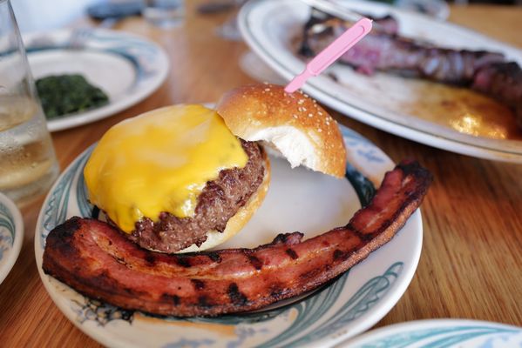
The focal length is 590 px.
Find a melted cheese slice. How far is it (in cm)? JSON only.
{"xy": [160, 163], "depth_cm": 37.1}
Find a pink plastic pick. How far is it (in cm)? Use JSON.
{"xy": [331, 53], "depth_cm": 39.7}
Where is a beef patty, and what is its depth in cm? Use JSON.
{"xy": [206, 210], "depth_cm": 36.8}
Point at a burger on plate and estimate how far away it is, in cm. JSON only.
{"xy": [206, 165], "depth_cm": 37.2}
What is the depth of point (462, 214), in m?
0.438
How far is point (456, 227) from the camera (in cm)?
42.4
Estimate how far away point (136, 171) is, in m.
0.368
